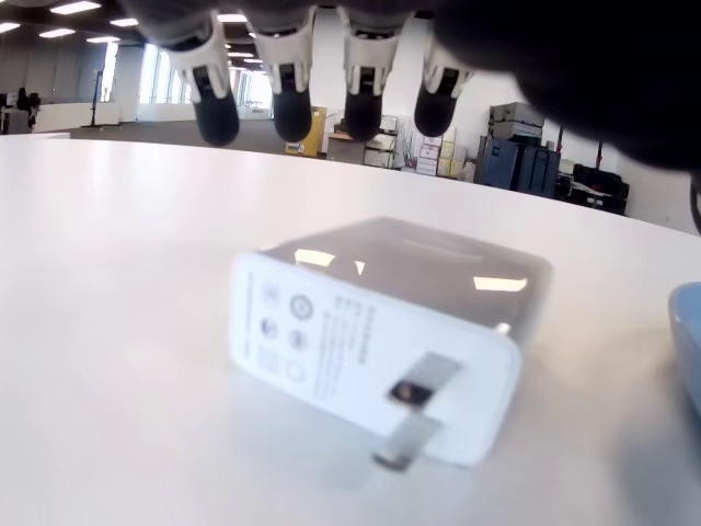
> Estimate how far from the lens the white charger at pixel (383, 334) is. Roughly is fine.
8cm
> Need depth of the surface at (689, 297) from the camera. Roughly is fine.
13cm
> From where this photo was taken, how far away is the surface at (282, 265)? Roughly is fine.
9cm
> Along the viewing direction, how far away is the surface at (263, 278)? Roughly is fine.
9cm
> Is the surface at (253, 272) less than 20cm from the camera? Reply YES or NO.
YES
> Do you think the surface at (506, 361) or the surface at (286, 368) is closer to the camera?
the surface at (506, 361)
